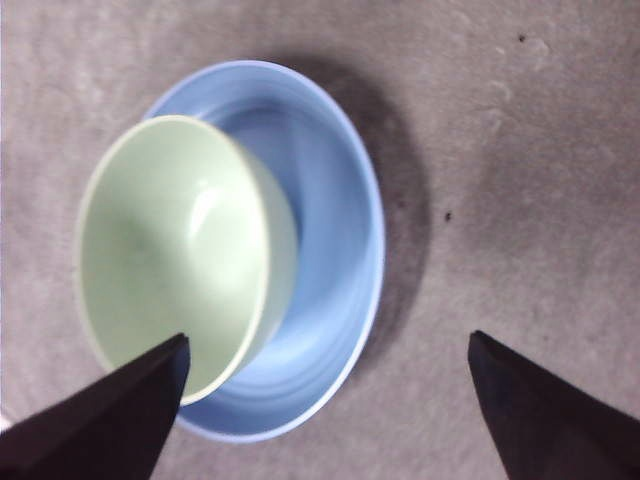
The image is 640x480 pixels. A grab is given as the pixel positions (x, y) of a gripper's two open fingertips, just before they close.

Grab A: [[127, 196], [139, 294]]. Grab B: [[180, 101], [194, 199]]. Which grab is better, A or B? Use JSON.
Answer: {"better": "B", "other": "finger_hits_object"}

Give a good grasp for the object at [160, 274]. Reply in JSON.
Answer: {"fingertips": [[245, 240], [353, 239]]}

